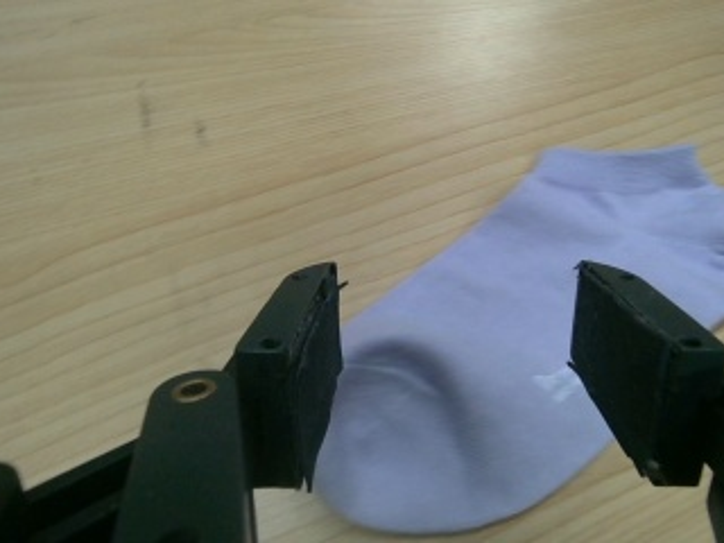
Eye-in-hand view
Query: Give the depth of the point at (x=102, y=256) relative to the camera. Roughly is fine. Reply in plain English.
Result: I'd estimate 177 millimetres.
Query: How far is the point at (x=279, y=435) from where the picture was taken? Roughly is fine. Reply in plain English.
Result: 72 millimetres, roughly.
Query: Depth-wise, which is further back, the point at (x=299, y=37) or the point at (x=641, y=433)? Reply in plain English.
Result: The point at (x=299, y=37), it's more distant.
